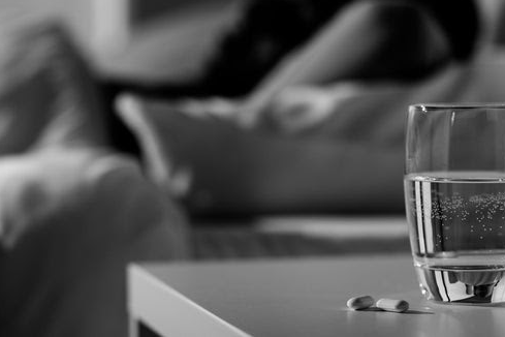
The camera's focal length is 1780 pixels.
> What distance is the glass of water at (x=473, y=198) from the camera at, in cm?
97.9
